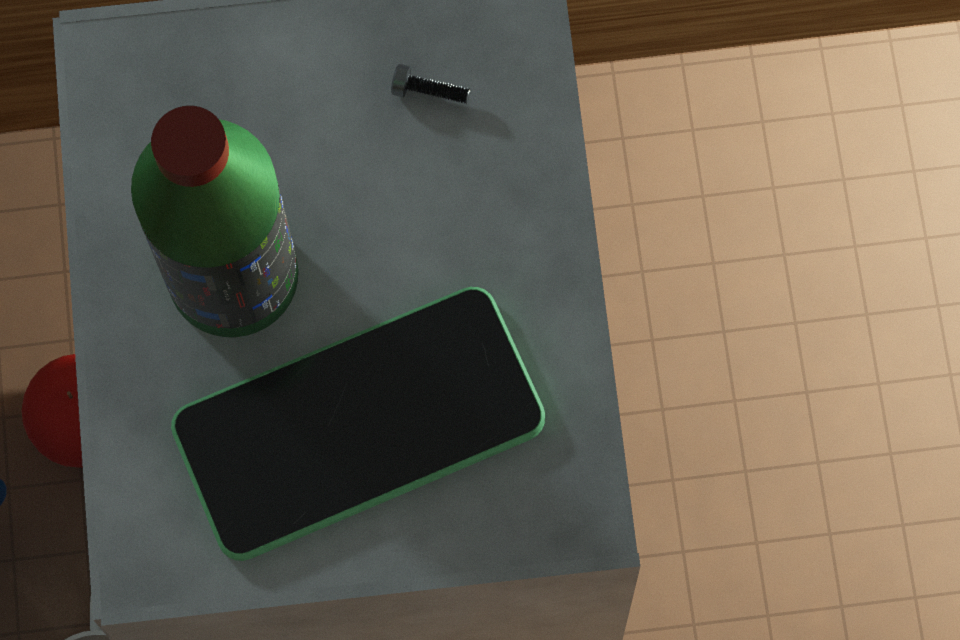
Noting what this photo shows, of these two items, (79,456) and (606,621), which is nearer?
(606,621)

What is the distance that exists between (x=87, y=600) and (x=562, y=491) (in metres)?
0.670

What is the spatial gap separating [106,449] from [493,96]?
0.807 feet

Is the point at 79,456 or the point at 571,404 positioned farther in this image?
the point at 79,456

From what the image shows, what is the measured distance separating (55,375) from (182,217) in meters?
0.697

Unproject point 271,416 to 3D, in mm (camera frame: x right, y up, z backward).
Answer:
(-94, -44, -1185)

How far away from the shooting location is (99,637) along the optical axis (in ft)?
5.555

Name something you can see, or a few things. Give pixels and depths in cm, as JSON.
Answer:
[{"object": "bolt", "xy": [425, 86], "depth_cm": 122.8}]

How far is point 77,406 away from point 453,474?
607 mm

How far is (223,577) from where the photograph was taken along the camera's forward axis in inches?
46.17

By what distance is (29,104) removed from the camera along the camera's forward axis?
7.201 ft

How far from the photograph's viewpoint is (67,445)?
1.740 m

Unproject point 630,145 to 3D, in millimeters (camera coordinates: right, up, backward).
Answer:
(107, 124, -1859)

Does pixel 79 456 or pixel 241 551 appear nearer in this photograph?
pixel 241 551

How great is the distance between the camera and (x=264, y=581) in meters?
1.172

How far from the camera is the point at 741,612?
1.762 m

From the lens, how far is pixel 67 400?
5.696 feet

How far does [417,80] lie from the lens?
4.033 ft
